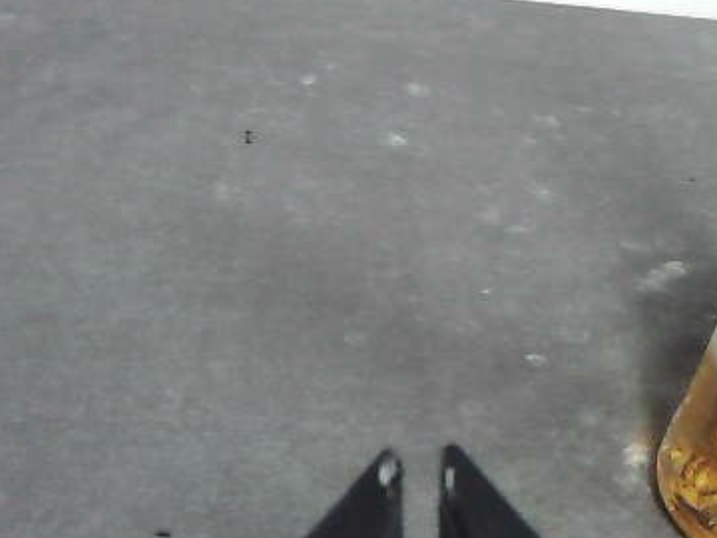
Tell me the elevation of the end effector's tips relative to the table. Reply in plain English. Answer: The tool tip's height over the table is 11.8 centimeters.
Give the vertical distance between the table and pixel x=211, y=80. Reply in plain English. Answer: Relative to the table, the height of pixel x=211, y=80 is 0.0 centimeters.
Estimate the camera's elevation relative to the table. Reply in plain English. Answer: The lens's height over the table is 20.9 centimeters.
